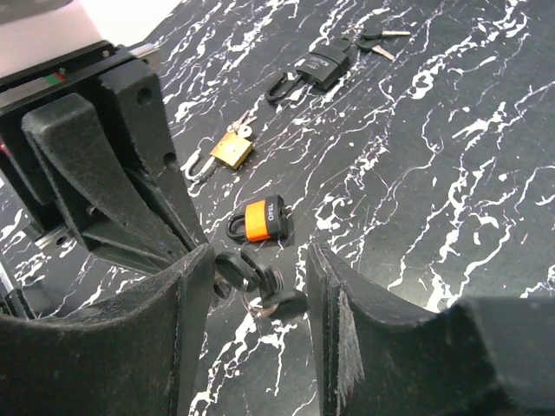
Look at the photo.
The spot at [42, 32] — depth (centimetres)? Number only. 12.1
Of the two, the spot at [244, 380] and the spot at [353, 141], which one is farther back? spot at [353, 141]
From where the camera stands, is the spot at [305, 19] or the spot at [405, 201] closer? spot at [405, 201]
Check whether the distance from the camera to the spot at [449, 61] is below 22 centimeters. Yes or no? no
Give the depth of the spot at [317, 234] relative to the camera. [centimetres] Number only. 35.9
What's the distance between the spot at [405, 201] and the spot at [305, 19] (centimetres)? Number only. 36.0
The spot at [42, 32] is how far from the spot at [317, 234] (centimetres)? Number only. 28.4
